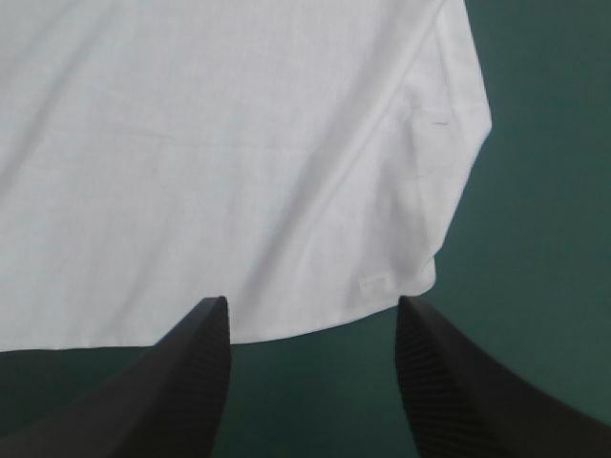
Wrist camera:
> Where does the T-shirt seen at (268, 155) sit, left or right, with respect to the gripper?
left
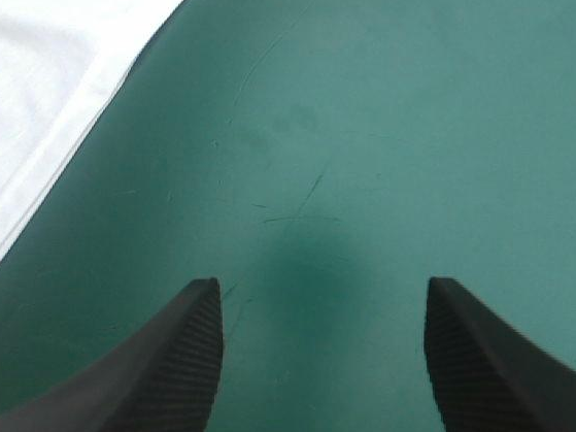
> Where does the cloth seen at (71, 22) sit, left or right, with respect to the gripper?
left
